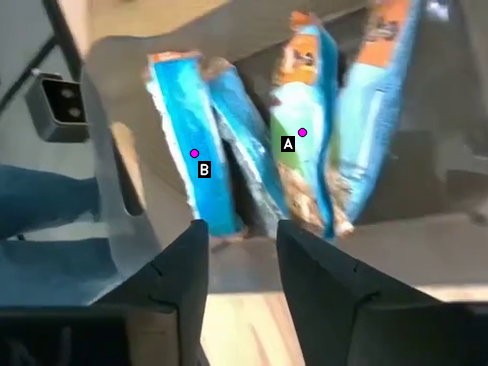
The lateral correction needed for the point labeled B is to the left.
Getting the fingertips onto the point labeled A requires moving 3.1 centimetres to the right, 2.1 centimetres up and 6.6 centimetres forward.
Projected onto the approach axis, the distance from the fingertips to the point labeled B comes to 9.3 centimetres.
